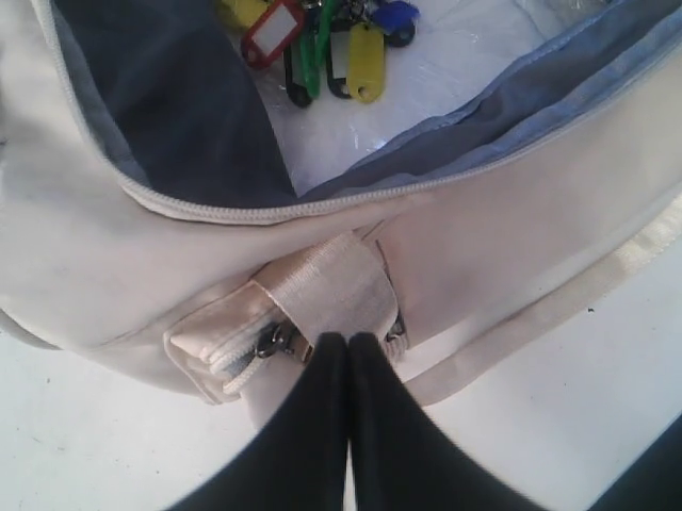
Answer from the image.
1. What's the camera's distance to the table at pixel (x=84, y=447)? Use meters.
Its depth is about 0.311 m.
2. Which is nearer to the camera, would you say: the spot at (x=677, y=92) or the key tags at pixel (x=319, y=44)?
Closer: the spot at (x=677, y=92)
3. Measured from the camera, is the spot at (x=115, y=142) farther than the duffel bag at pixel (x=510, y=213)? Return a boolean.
False
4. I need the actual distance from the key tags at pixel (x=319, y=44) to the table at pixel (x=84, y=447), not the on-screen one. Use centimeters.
roughly 27.7 cm
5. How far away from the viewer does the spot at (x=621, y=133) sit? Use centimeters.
Maybe 25.0 cm.
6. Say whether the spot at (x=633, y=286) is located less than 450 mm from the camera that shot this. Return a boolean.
True
